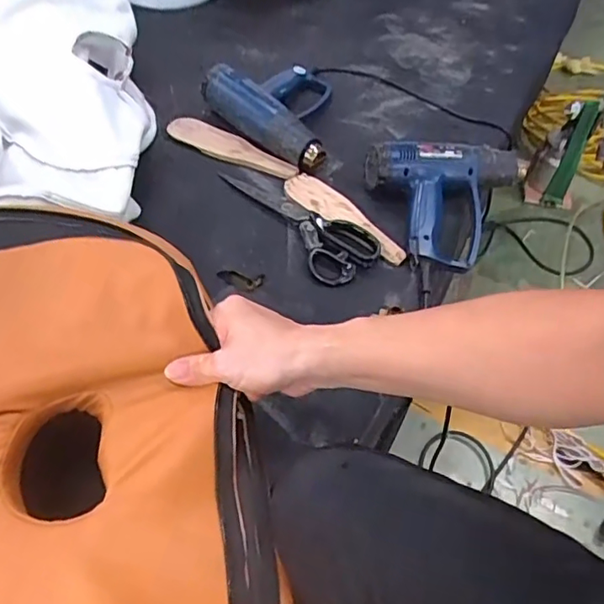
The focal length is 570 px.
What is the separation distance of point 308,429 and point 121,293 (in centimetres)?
25.9

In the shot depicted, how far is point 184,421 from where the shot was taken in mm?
463

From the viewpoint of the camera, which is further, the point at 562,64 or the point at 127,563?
the point at 562,64

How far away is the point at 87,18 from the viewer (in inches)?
36.55

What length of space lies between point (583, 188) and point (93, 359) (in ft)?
3.978

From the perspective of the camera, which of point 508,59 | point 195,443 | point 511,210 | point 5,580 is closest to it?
point 5,580

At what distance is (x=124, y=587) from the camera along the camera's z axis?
14.66 inches

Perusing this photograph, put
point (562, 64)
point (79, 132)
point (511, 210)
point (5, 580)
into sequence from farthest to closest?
point (562, 64)
point (511, 210)
point (79, 132)
point (5, 580)

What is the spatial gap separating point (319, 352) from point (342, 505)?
112mm

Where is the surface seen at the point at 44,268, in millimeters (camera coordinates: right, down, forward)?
(-228, -29, 505)

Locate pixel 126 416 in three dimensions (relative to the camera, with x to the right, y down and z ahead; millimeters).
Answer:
(-146, 96, 476)

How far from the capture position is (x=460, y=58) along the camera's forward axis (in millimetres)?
1093

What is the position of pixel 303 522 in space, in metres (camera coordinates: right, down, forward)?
(0.001, 0.161, 0.415)

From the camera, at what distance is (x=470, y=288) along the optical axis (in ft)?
3.905

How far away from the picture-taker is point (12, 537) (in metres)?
0.387

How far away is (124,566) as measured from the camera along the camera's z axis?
15.07 inches

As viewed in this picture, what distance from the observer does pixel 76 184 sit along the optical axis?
73.1 cm

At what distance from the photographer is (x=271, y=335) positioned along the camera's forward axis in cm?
45.9

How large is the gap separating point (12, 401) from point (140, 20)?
2.736 ft

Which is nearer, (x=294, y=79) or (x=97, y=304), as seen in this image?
(x=97, y=304)

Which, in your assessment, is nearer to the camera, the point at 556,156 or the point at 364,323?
the point at 364,323

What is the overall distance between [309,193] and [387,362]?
45.9 cm

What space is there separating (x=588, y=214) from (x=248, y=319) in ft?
3.618
